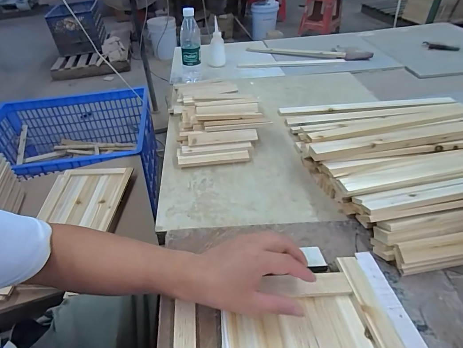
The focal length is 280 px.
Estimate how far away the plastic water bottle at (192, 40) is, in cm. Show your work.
Endpoints: (189, 7), (191, 82)
Physical size ≈ 24.2 cm
Apparent size = √((191 - 189)² + (82 - 7)²) = 75 px
Distance = focal length · physical size / apparent size = 280 · 24.2 / 75 = 90.3 cm
